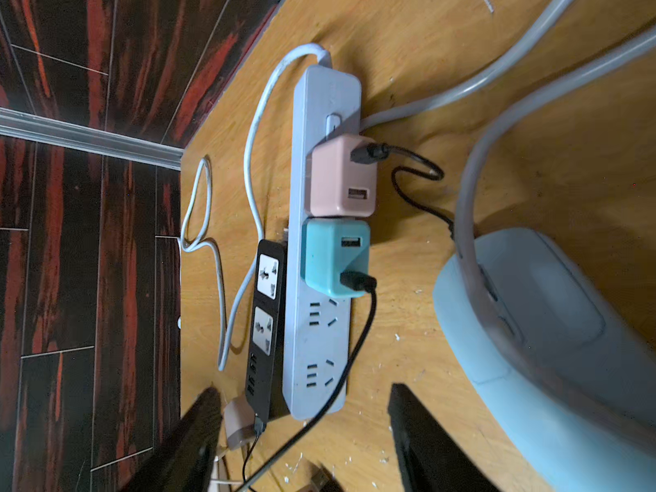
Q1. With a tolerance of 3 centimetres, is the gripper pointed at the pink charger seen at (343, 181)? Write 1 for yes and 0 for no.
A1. 0

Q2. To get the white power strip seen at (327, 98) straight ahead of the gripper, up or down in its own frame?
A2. Up.

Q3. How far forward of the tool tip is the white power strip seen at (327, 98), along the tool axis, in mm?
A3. 138 millimetres.

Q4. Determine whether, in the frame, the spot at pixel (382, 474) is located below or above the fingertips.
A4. Below.

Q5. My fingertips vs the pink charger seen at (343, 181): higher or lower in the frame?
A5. Lower.

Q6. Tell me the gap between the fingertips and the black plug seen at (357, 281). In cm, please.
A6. 6.1 centimetres.

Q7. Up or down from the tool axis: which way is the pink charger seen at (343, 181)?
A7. Up.

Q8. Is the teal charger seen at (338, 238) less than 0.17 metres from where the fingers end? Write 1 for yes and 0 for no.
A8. 1

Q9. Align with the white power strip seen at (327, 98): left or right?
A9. Right.

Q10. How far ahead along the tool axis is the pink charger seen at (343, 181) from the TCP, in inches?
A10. 3.2 inches.

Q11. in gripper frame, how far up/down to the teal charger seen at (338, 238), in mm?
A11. Up 25 millimetres.

